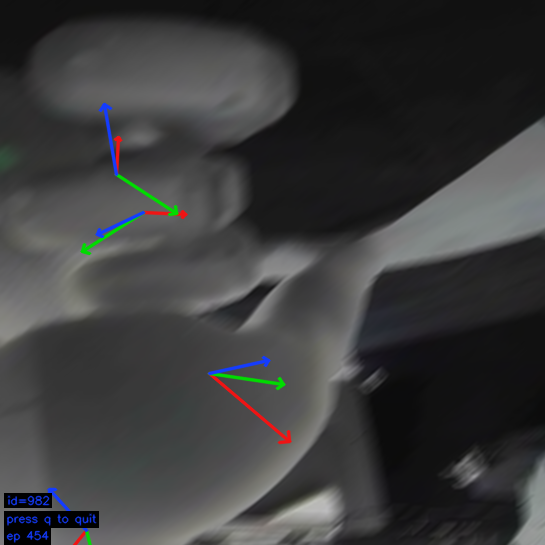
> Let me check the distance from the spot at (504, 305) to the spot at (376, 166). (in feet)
4.9 feet
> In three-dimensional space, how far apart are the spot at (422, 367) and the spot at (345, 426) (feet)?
2.4 feet
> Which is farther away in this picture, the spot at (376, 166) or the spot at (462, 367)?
the spot at (462, 367)
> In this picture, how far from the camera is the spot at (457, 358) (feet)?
7.0 feet
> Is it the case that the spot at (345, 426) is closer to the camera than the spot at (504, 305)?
nope
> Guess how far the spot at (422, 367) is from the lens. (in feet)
7.5 feet
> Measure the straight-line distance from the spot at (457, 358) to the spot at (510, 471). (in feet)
3.1 feet
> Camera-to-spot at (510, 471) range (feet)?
4.8 feet
